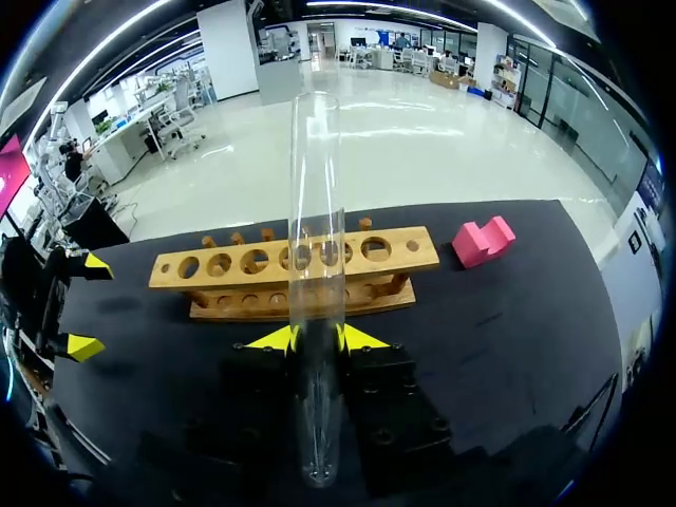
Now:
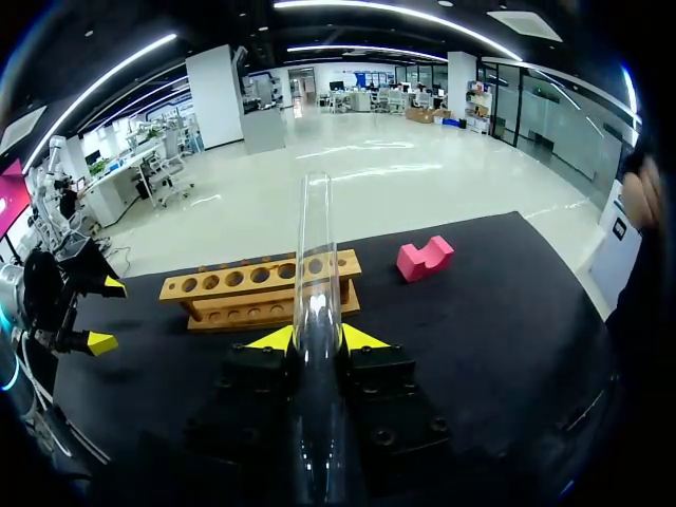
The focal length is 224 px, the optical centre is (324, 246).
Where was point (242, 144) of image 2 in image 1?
[257, 95]
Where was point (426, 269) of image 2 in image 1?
[486, 255]
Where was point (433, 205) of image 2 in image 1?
[455, 172]
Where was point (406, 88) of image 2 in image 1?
[431, 51]
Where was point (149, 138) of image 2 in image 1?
[158, 93]
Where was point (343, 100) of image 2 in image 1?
[365, 57]
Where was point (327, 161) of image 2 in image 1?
[347, 115]
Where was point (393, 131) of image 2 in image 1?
[416, 92]
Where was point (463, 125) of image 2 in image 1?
[488, 96]
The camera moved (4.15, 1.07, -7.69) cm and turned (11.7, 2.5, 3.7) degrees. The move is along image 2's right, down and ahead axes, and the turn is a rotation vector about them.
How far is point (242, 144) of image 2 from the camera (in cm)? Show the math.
In image 1: (257, 95)
Lens distortion: too large to triangulate
Depth ≈ 422.2 cm
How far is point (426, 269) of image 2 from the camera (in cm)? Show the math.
In image 1: (486, 255)
Lens distortion: too large to triangulate
Depth ≈ 30.3 cm
